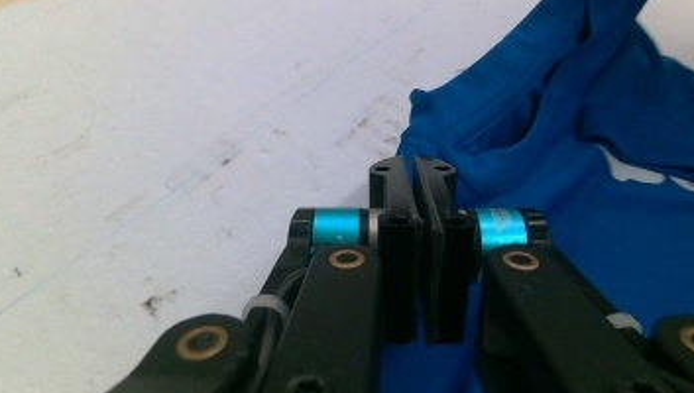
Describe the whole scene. A two-fingered black gripper with shiny teal cylinders reaches in from the bottom of the view. Beyond it, a blue piece of fabric, which looks like a garment, lies on the right side of a pale surface. The surface has dark scuffs and smudges, mostly visible on the left.
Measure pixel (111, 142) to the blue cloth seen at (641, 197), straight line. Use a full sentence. The blue cloth seen at (641, 197) lies at a distance from pixel (111, 142) of about 273 mm.
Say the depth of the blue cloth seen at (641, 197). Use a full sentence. The range from the camera to the blue cloth seen at (641, 197) is 209 mm.
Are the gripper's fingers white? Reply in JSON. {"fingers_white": false, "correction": "The gripper's fingers are black."}
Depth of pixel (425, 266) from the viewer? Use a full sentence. In camera coordinates, pixel (425, 266) has a depth of 90 mm.
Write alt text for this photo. A robotic gripper hovers over fabric lying on a scuffed surface.
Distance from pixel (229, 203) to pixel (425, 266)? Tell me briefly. Straight-line distance, pixel (425, 266) to pixel (229, 203): 136 mm.
